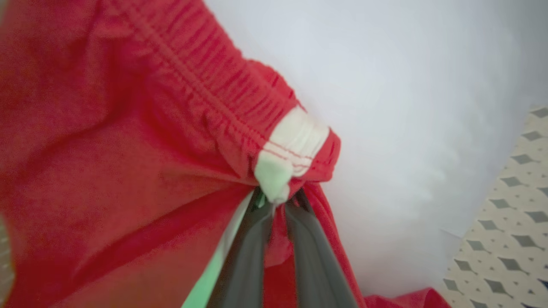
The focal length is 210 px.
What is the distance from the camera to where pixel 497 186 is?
0.23 metres

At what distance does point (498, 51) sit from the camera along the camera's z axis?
0.19 meters

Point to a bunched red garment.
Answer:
[128, 140]

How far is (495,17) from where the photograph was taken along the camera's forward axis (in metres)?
0.18

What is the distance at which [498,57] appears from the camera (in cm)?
19.2
